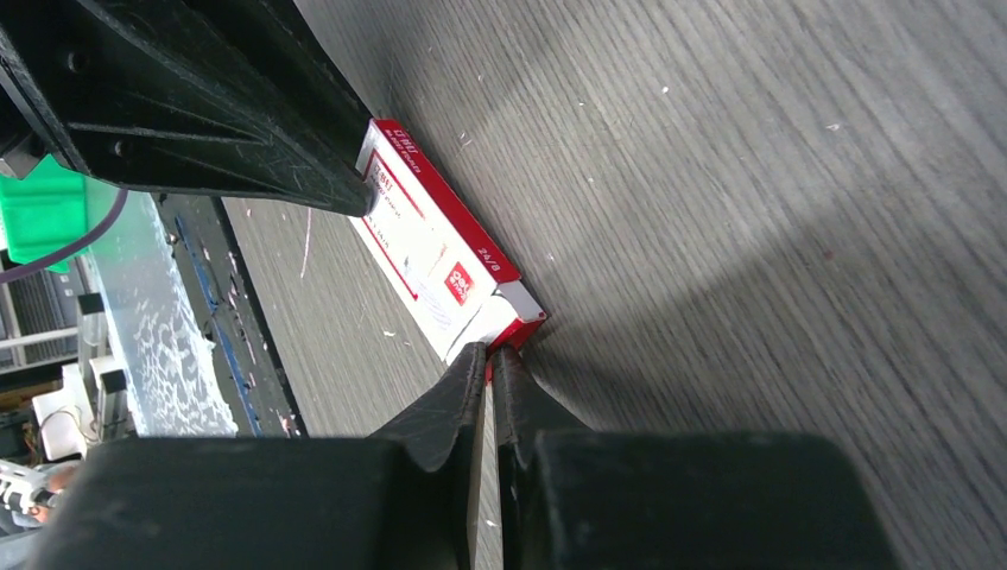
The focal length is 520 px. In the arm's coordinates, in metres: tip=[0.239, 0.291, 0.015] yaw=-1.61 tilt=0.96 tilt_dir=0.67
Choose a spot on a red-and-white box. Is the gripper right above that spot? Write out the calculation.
Red-and-white box: pixel (453, 276)
Going straight down, the gripper lands at: (503, 347)
Error right in the image ≈ -0.009 m
Error up in the image ≈ 0.022 m
Image right, in the arm's axes = (cos(yaw), sin(yaw)) = (cos(-1.61), sin(-1.61)) = (-0.039, -0.999)
Image up, in the arm's axes = (-sin(yaw), cos(yaw)) = (0.999, -0.039)
Move = error right * image right + error up * image up = -0.009 * (-0.039, -0.999) + 0.022 * (0.999, -0.039) = (0.022, 0.008) m
New position = tip + move = (0.239, 0.291) + (0.022, 0.008) = (0.261, 0.299) m
Distance to move = sqrt(0.022^2 + 0.008^2) = 0.023 m
Lined up (within 0.02 m)? 0.023 >= 0.02, so no
